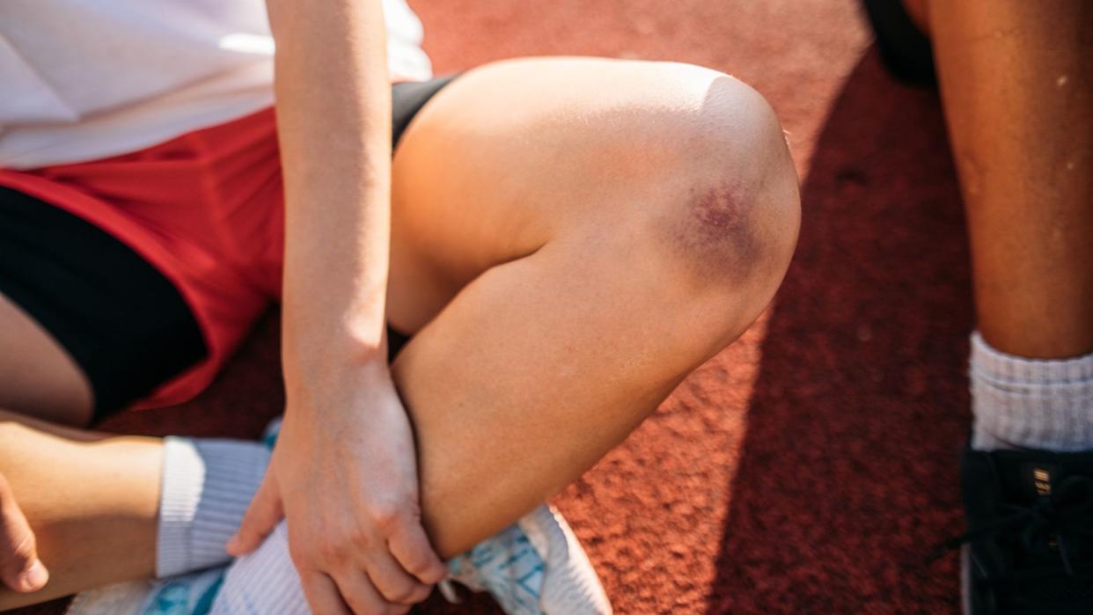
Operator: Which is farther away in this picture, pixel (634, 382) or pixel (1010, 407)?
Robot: Pixel (1010, 407).
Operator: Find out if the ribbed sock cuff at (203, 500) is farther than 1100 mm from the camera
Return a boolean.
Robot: False
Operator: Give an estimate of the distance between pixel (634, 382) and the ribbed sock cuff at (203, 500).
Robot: Approximately 271 mm.
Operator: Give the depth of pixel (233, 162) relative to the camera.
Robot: Approximately 657 mm.
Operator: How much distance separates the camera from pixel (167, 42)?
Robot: Approximately 615 mm.
